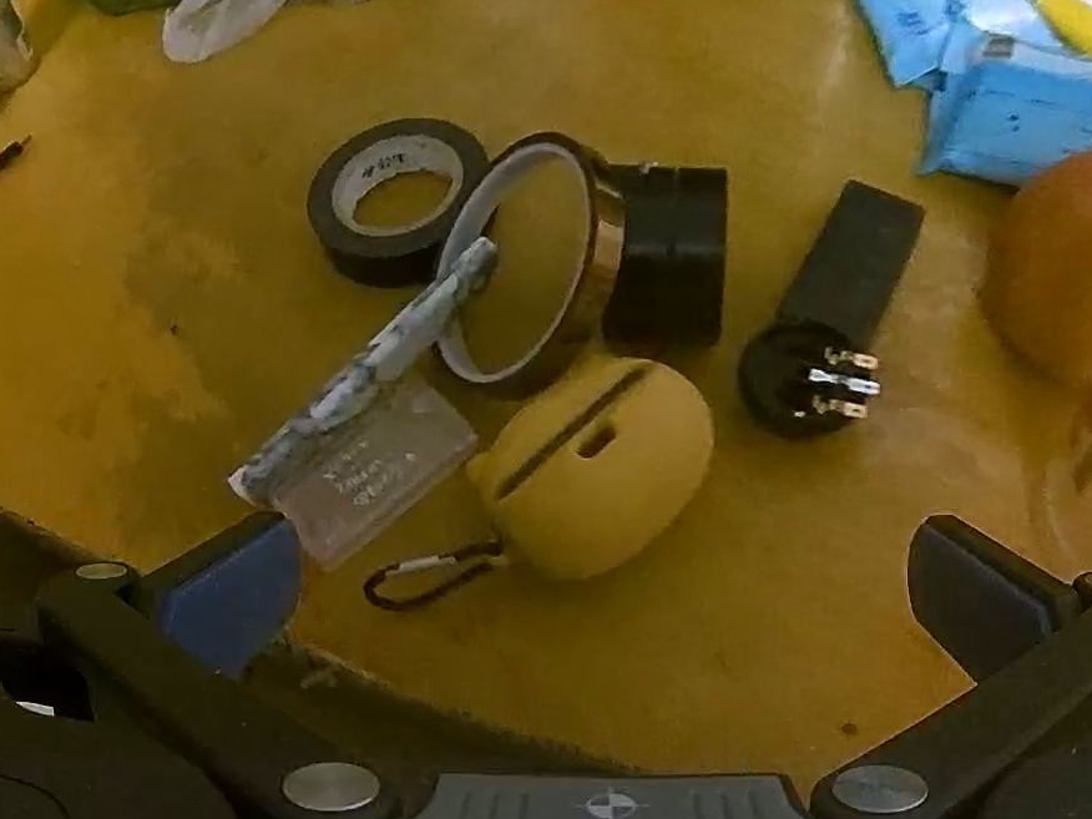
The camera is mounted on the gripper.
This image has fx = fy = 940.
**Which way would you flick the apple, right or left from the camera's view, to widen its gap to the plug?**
right

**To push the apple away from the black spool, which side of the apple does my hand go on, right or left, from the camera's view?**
left

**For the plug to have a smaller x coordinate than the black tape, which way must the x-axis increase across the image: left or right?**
left

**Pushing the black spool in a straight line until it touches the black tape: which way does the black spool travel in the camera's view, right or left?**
left

